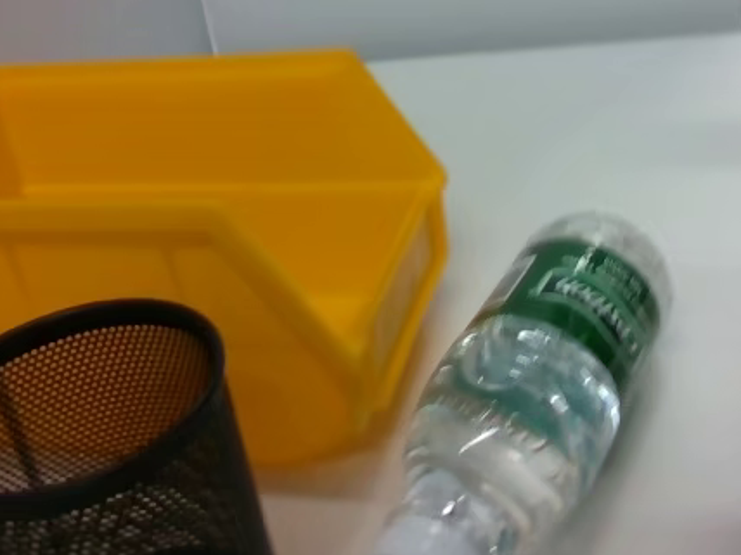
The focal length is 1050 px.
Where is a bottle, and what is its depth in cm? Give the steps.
Position in the image: (521, 405)
Opposite edges: (432, 373), (610, 446)
Span in pixels = sqrt((610 - 432)**2 + (446 - 373)**2) = 192 px
Real span ~ 6.1 cm
Depth = focal length * real span / span in pixels = 1050 * 6.1 / 192 = 33.4 cm
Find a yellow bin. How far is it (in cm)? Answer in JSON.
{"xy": [260, 192], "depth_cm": 47.4}
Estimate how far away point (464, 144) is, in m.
0.636
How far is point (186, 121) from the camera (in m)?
0.473
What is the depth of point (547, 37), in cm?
80.0
